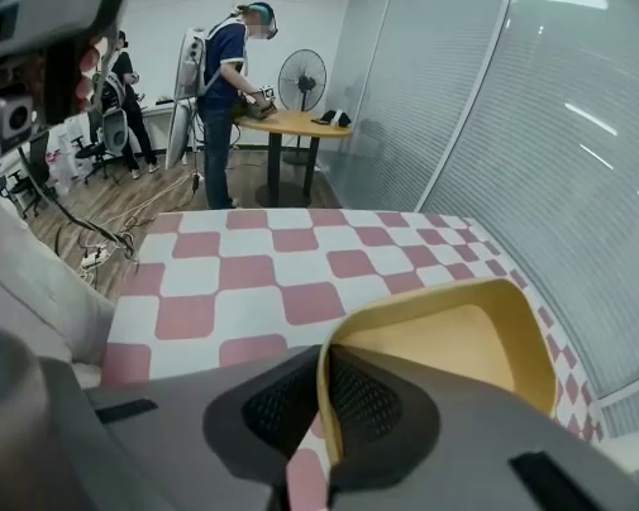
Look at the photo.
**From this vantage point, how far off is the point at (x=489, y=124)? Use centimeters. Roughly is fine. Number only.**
47

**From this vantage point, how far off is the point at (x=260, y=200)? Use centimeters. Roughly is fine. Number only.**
169

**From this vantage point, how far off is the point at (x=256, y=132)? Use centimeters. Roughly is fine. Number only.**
238

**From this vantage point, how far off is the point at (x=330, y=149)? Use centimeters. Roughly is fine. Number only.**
209

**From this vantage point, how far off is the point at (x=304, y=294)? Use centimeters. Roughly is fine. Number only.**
28

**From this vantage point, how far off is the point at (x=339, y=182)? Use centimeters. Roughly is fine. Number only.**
191

